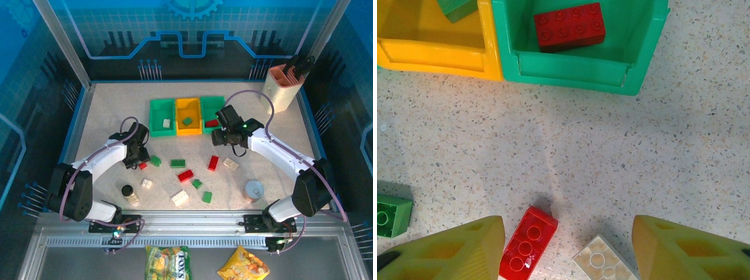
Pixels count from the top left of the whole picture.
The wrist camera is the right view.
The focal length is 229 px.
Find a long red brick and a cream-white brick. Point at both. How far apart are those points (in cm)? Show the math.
Long red brick: at (569, 26), depth ≈ 21.2 cm
Cream-white brick: at (604, 260), depth ≈ 20.0 cm
Gap across the image ≈ 21.4 cm
Depth gap = 21.2 - 20.0 = 1.2 cm
Straight-line distance = √(gap across the image² + depth gap²) = √(21.4² + 1.2²) = 21.4 cm
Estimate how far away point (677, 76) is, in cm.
22.7
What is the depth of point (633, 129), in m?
0.227
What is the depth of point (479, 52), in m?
0.191
